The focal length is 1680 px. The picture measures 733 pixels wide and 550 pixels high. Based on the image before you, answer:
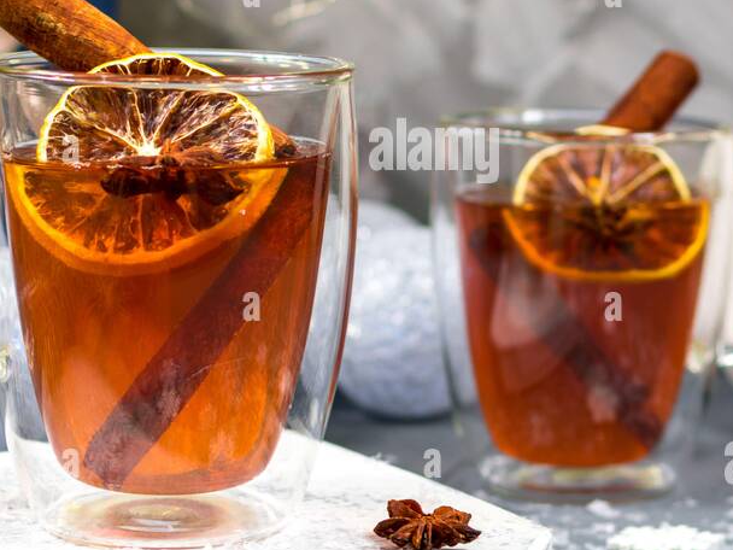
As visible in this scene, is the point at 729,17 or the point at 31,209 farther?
the point at 729,17

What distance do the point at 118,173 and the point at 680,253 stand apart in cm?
28

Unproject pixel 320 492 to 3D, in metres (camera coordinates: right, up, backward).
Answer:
(-0.02, -0.07, -0.56)

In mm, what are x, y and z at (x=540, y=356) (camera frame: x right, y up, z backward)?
(70, -33, -675)

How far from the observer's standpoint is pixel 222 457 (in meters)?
0.51

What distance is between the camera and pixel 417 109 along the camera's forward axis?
98 centimetres

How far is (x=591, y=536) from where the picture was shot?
62 centimetres

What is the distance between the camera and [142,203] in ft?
1.56

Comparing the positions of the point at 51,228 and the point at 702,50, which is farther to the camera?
the point at 702,50

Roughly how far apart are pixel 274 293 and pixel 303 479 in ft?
0.21

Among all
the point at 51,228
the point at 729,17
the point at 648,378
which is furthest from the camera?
the point at 729,17

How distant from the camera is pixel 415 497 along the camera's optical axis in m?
0.55

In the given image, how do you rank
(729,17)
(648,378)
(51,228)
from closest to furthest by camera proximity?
(51,228) → (648,378) → (729,17)

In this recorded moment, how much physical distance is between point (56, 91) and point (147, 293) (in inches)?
2.5

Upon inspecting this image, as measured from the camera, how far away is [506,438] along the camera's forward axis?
2.28 feet

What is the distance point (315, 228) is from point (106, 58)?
0.27ft

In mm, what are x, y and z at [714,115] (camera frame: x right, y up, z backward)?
(205, 94, -980)

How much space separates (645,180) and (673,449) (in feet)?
0.38

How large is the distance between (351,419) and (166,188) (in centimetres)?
36

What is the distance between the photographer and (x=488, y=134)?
685 mm

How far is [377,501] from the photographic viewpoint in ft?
1.80

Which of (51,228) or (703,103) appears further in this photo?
(703,103)

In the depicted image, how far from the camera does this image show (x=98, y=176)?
48cm
